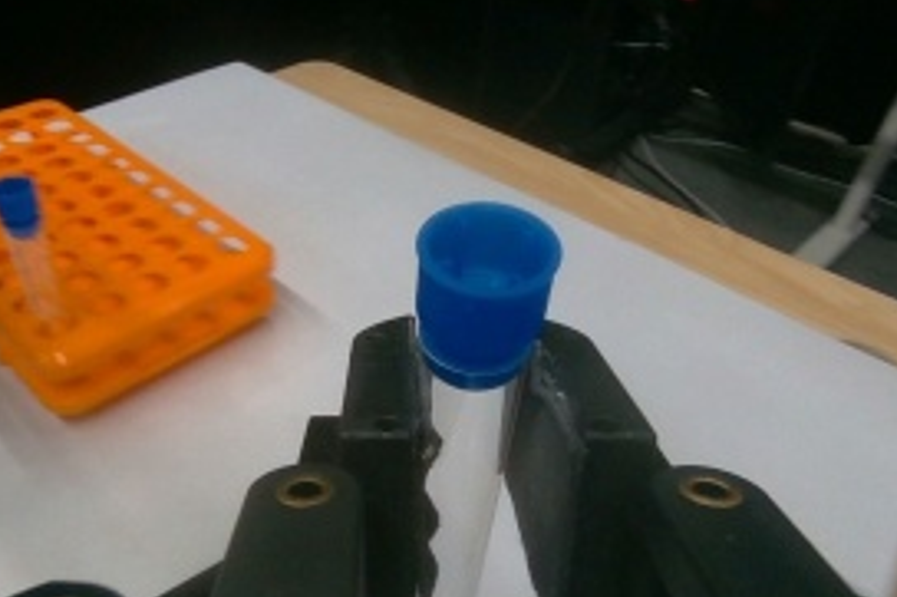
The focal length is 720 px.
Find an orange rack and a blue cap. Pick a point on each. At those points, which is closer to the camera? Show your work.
Orange rack: at (159, 268), depth ~ 34.1 cm
Blue cap: at (486, 245), depth ~ 7.4 cm
Depths: 7.4 < 34.1
Closer to the camera: blue cap
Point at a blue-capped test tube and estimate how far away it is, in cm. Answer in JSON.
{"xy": [8, 189], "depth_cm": 25.9}
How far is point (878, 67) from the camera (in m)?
1.765
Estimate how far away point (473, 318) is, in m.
0.072
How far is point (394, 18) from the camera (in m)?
1.630
